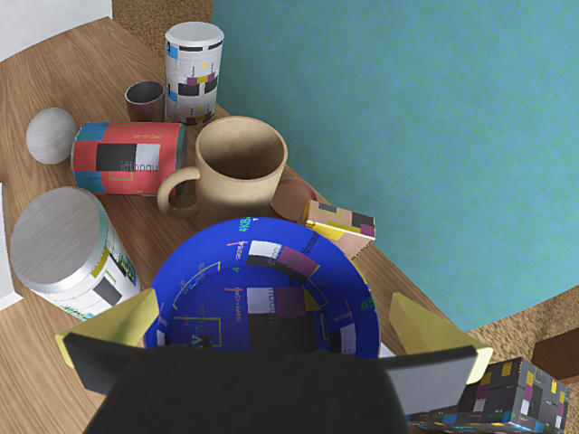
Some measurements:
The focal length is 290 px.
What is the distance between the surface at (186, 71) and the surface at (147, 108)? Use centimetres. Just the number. 5.8
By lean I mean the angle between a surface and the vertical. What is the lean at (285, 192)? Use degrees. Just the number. 90
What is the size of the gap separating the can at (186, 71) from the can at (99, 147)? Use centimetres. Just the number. 5.1
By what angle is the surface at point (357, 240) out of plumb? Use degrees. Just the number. 0
